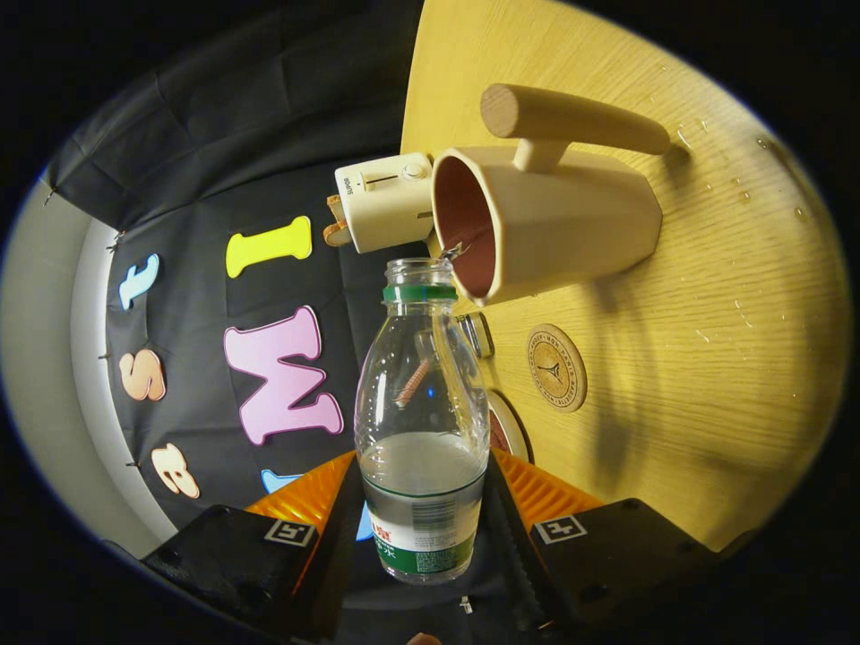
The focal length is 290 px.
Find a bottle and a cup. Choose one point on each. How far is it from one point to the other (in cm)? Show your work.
Bottle: at (421, 421), depth ≈ 10.4 cm
Cup: at (546, 223), depth ≈ 9.2 cm
Offset across the image ≈ 9.3 cm
Depth offset = 10.4 − 9.2 = 1.2 cm
Straight-line distance = √(offset across the image² + depth offset²) = √(9.3² + 1.2²) = 9.4 cm
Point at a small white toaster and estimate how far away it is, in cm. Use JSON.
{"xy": [384, 201], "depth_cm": 39.7}
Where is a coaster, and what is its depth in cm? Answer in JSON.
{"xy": [556, 367], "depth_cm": 26.1}
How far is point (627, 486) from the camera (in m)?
0.174
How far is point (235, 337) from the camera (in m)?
0.698
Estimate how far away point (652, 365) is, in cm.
14.8
